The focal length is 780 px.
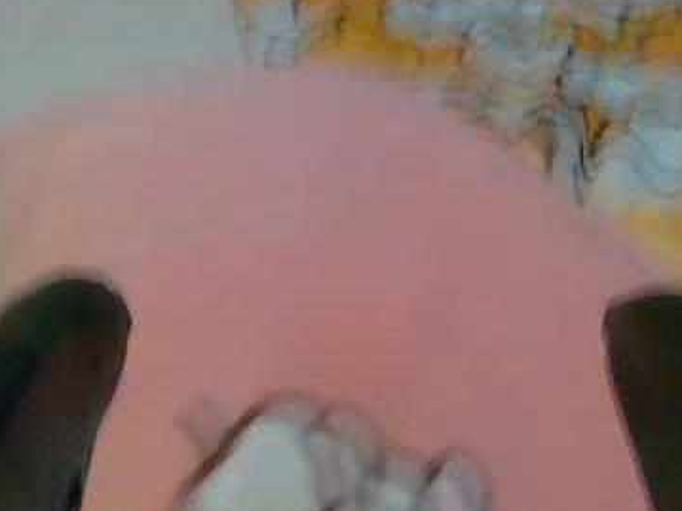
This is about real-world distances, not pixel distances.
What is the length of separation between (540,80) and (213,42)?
0.29 m

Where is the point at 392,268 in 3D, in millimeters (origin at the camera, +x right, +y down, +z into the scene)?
(15, 4, 233)

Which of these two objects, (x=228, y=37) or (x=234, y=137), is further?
(x=228, y=37)

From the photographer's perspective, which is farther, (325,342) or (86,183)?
(86,183)

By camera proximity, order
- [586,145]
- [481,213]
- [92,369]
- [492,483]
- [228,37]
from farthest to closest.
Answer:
[228,37] > [586,145] > [481,213] > [492,483] > [92,369]

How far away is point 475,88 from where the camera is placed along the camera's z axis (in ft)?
1.97

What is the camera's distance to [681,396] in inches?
3.43

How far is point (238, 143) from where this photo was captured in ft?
0.95

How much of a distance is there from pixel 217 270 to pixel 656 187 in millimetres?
343

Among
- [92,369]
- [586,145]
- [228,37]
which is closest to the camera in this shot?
[92,369]

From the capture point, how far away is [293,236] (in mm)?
241

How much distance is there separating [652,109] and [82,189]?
1.443ft

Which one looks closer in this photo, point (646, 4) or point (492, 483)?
point (492, 483)

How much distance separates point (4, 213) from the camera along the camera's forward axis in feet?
1.07

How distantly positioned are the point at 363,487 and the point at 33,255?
16.7 centimetres

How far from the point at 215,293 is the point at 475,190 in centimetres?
10.2

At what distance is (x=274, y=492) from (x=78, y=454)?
0.298ft

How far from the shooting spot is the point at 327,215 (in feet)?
0.82

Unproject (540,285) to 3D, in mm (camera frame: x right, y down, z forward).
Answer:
(60, 9, 237)

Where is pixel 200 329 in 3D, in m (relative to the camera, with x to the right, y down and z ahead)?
(-0.039, 0.020, 0.210)

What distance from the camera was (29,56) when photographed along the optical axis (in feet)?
2.24

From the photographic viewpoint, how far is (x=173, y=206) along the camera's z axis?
0.26 metres

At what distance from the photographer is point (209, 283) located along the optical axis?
0.23m
